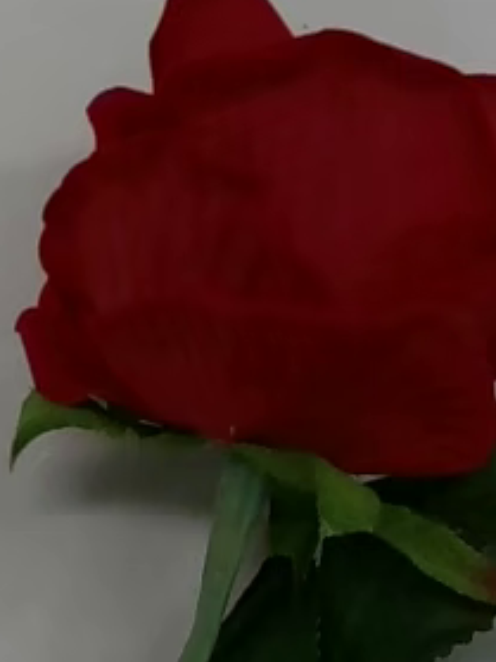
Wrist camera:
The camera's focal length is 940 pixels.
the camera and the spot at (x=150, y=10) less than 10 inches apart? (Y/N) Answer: Y
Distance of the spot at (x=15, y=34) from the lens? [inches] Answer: 6.9 inches
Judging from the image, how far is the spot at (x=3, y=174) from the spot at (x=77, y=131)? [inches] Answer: 0.6 inches
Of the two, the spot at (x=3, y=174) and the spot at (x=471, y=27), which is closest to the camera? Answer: the spot at (x=3, y=174)
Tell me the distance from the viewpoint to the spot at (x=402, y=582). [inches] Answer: 5.9 inches
